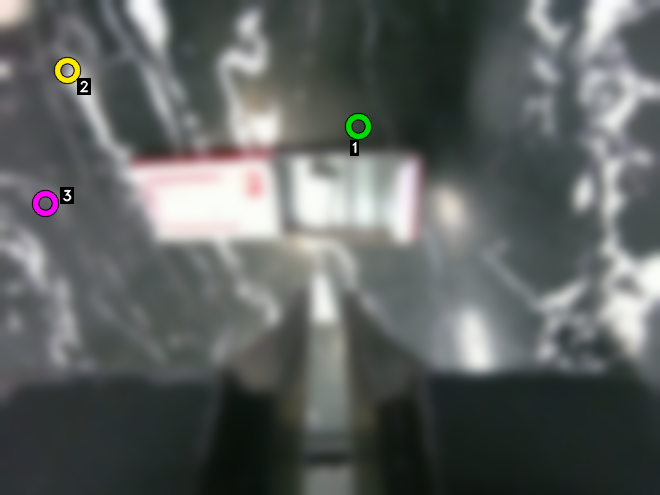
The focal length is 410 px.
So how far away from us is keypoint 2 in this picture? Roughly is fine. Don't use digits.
eighteen centimetres
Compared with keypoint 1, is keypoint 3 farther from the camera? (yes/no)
yes
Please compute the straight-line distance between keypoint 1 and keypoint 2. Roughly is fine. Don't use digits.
thirteen centimetres
